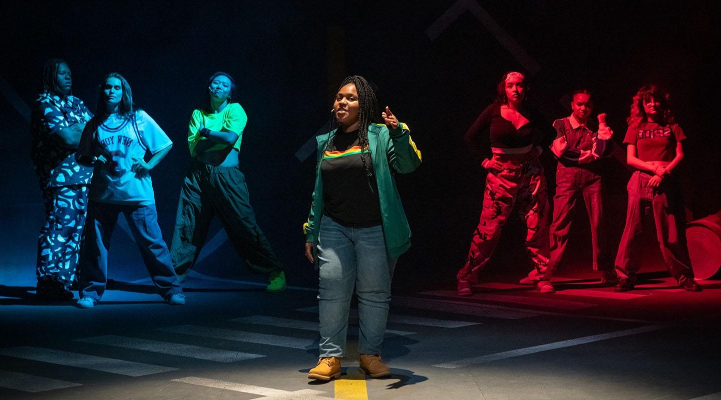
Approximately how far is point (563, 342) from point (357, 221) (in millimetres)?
2049

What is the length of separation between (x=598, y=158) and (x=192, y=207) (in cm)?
445

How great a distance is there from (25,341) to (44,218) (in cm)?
459

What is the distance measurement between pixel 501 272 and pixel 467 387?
21.2 feet

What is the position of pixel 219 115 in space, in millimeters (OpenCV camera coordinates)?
(-1507, -902, 9961)

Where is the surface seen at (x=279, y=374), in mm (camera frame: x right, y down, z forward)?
(-511, 1097, 5855)

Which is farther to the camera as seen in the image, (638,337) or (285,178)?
(285,178)

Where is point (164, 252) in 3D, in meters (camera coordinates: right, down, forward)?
(-1.96, 0.53, 9.32)

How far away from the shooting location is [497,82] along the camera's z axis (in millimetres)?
13180

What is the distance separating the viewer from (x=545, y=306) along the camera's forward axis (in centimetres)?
873

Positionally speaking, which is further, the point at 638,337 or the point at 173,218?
the point at 173,218

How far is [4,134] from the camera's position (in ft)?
37.3

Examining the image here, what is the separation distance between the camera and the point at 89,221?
9.20 meters

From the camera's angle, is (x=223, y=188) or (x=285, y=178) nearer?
(x=223, y=188)

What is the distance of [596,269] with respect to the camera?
1019cm

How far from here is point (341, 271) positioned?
19.0ft

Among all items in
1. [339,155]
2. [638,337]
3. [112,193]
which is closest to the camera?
[339,155]

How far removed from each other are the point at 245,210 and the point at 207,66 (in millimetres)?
3003

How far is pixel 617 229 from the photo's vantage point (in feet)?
43.9

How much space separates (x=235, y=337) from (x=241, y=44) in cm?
614

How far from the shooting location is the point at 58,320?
27.4 feet

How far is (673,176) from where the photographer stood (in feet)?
31.8

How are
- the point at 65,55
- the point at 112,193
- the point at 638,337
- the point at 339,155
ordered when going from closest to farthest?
the point at 339,155 → the point at 638,337 → the point at 112,193 → the point at 65,55
